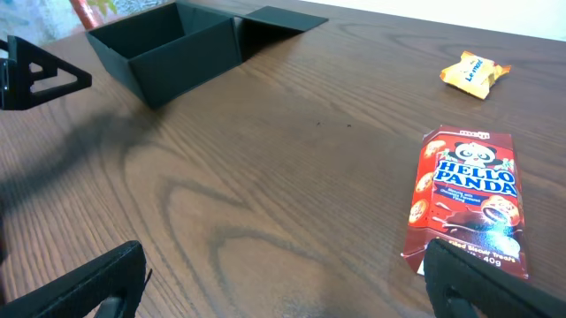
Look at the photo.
From the camera's view, is it false that the yellow cracker packet at (472, 75) is to the right of the gripper? Answer: No.
Nudging the Hello Panda box at (466, 204) so it sits nearer the image's vertical centre line means moving it which way, right or left? Answer: Left.
